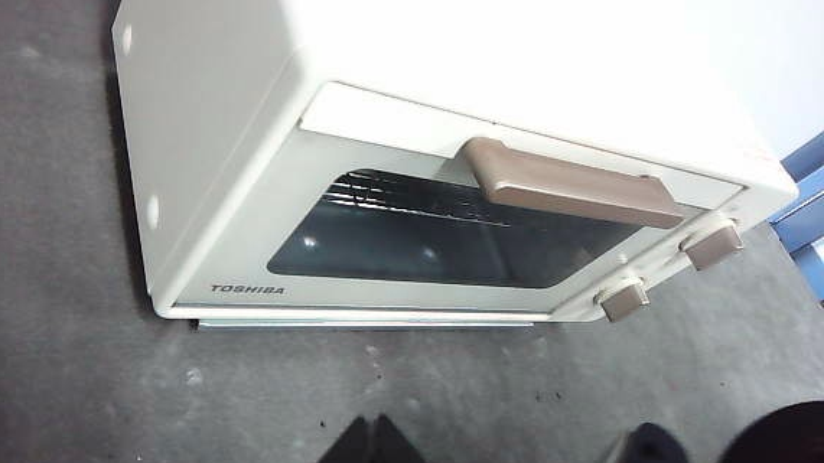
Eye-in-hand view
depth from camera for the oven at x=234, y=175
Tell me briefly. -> Its depth is about 10.1 inches.
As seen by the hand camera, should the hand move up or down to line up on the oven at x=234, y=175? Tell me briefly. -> It's up.
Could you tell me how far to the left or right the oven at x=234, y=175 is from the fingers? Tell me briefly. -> Looks like 2.2 inches left.
